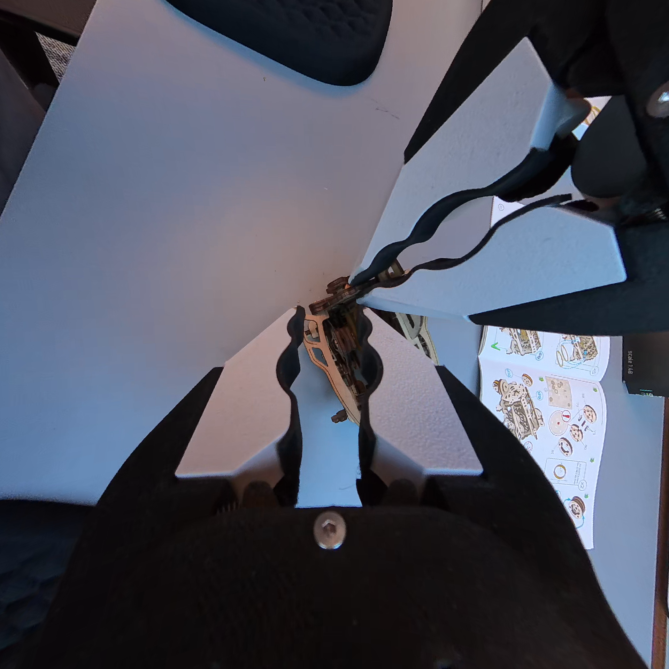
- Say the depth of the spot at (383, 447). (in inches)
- 2.7 in from the camera.
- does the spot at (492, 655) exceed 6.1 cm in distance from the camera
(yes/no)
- No
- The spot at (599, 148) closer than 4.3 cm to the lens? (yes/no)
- No
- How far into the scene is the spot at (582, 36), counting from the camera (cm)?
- Its depth is about 6.1 cm.
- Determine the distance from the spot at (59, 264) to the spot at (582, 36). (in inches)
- It's about 9.8 in.
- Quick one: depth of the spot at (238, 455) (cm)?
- It's about 6.7 cm away.
